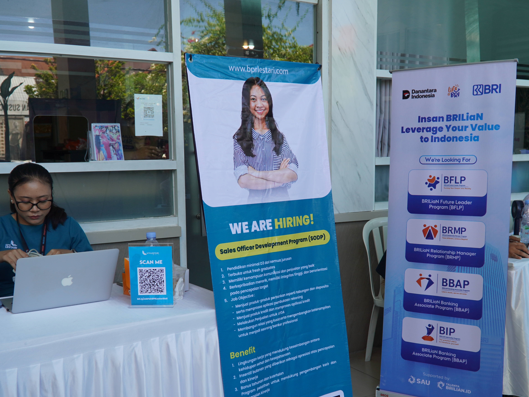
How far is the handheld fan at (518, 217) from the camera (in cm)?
346.2
